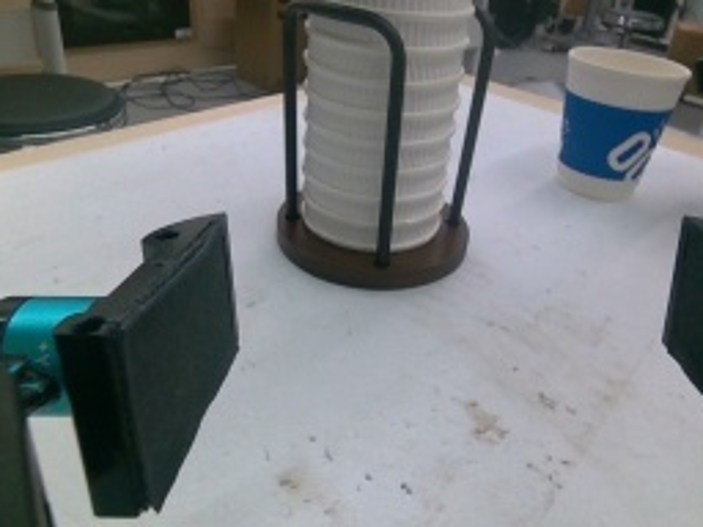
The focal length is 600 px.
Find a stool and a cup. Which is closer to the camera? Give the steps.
Stool: pixel (6, 113), depth ≈ 101.0 cm
Cup: pixel (627, 83), depth ≈ 37.5 cm
Comparison: 37.5 < 101.0
Closer to the camera: cup
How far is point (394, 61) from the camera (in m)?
0.25
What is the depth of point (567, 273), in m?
0.33
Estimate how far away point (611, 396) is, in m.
0.25
